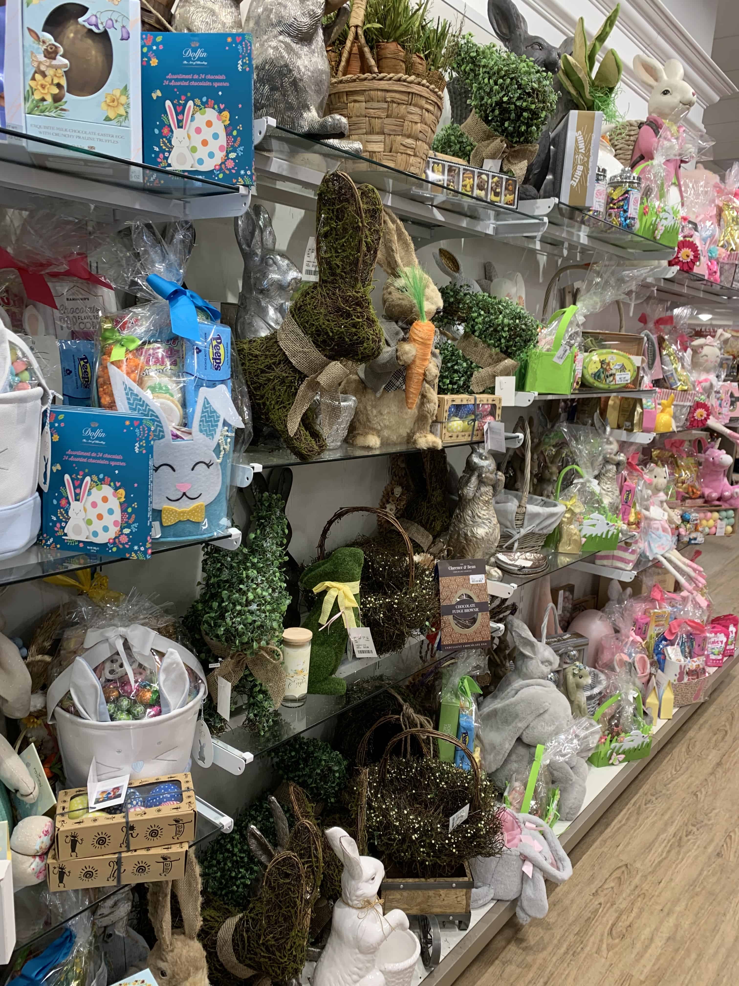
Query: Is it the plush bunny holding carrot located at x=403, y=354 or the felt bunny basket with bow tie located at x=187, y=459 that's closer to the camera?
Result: felt bunny basket with bow tie
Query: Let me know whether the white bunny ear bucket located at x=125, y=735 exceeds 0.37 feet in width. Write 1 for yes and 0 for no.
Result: 1
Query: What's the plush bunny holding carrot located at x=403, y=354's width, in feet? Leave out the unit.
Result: 0.5
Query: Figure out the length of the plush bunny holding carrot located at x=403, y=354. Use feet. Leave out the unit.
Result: 1.2
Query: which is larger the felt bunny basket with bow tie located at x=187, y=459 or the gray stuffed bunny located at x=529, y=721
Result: gray stuffed bunny
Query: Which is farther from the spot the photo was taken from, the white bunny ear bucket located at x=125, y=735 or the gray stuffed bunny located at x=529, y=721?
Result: gray stuffed bunny
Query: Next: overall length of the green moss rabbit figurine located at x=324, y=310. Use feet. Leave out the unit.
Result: 1.2
